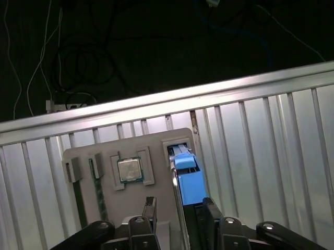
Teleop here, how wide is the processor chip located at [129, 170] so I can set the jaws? 3.4cm
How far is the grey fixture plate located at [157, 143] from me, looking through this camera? 32.4cm
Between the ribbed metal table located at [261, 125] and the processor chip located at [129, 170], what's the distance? 22.2cm
